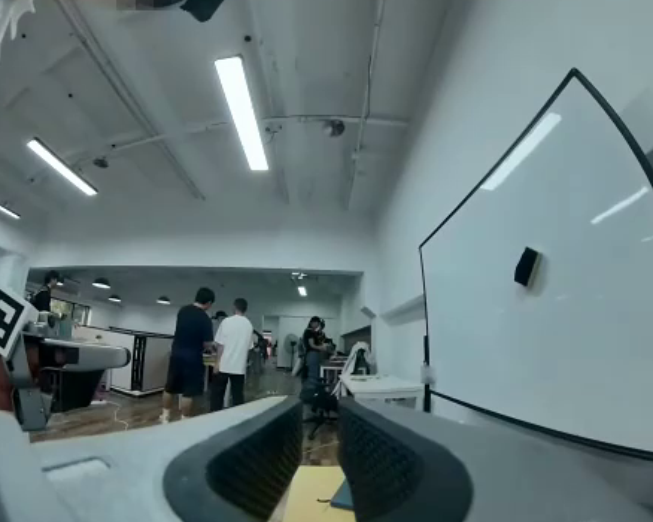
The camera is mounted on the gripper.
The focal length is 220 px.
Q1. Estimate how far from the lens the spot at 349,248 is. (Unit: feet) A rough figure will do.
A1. About 11 feet.

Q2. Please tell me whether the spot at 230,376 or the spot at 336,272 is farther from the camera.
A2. The spot at 336,272.

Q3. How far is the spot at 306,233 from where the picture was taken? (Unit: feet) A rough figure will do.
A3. About 12 feet.

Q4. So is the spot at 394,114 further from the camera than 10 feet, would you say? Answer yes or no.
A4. No.

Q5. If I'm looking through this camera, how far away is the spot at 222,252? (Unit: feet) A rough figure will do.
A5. About 11 feet.

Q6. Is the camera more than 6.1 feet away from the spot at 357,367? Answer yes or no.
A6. Yes.

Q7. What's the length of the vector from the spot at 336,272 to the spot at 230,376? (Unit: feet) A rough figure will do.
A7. About 7 feet.

